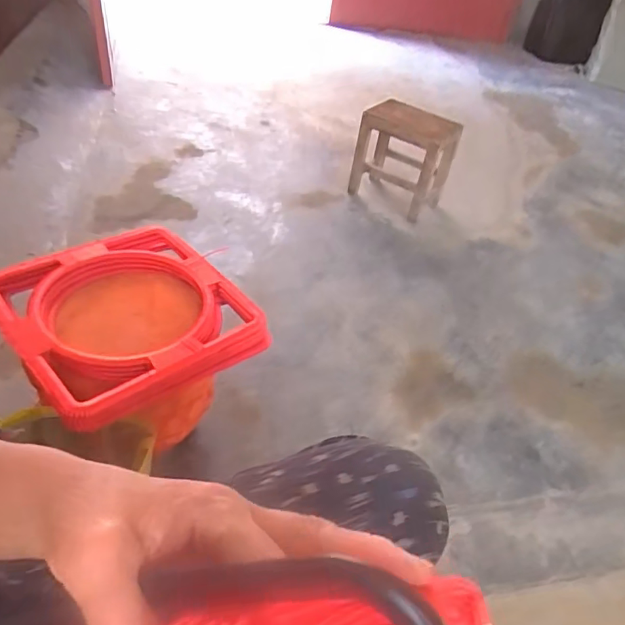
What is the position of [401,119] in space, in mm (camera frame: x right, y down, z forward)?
(267, -580, 1519)

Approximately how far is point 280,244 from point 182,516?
4.114ft

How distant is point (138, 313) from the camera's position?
0.824 metres

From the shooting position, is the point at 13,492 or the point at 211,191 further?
the point at 211,191

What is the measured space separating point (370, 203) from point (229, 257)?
0.591 metres

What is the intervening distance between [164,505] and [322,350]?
37.58 inches

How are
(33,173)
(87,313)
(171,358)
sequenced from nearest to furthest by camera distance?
(171,358), (87,313), (33,173)

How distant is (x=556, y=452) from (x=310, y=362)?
56.3 centimetres

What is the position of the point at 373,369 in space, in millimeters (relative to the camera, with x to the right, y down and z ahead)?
(139, 130, 1137)

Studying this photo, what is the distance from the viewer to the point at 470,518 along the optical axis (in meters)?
0.915

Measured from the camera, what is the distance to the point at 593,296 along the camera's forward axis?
146.8 cm

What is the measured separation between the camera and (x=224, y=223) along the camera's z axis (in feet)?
4.982

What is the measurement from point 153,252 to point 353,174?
2.954ft

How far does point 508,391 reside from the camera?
1174 millimetres

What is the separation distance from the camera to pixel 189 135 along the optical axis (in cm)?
202.7

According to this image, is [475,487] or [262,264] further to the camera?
[262,264]

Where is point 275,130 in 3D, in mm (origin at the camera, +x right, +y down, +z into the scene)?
(-153, -762, 2113)

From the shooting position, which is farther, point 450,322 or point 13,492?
point 450,322

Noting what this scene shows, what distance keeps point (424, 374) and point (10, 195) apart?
1243mm

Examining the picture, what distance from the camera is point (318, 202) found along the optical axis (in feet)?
5.338

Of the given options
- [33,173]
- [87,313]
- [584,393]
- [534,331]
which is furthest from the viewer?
[33,173]

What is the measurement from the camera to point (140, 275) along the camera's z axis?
878 mm

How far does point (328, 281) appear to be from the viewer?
136.8 cm
